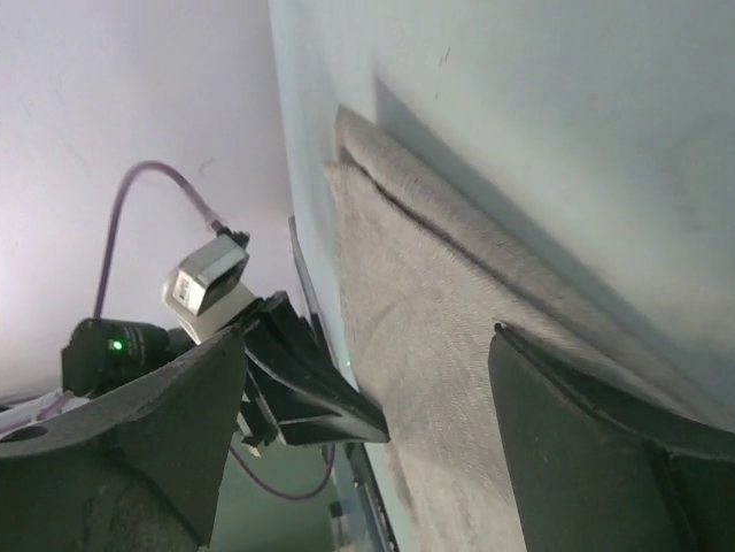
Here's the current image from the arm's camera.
(1) Give the 3D distance separating point (724, 151) and point (714, 41).
Solution: 0.6 inches
(2) Please give distance of point (609, 350) from point (592, 232).
(A) 2.0 inches (B) 0.5 inches (C) 1.0 inches (D) 4.1 inches
Solution: C
(3) which is deeper point (93, 271) or point (697, 204)
(A) point (697, 204) (B) point (93, 271)
Solution: B
(4) depth of point (609, 350)
(A) 4.2 inches (B) 2.1 inches (C) 5.9 inches (D) 2.9 inches
Solution: A
(5) Depth check: which is nearer the camera, point (379, 255) or point (714, 41)?
(A) point (379, 255) (B) point (714, 41)
Solution: B
(6) closest to cam between point (724, 151) and point (592, 232)?
(A) point (592, 232) (B) point (724, 151)
Solution: B
(7) What's the 3D distance point (379, 255) to point (697, 204)?
(A) 6.5 inches (B) 13.7 inches
Solution: A
